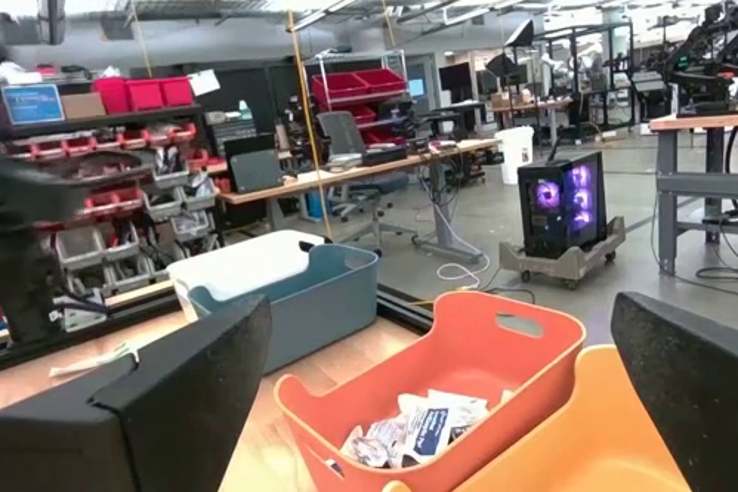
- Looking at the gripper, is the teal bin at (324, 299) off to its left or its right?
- From what I can see, left.
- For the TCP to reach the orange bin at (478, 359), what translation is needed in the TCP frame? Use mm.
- I'd say 66 mm to the right, 208 mm down and 271 mm forward.
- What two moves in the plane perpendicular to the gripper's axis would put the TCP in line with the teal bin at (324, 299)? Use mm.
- To line the gripper up with the teal bin at (324, 299) in its own frame, it should move 87 mm to the left and 198 mm down.
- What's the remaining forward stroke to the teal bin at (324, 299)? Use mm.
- Close to 368 mm.
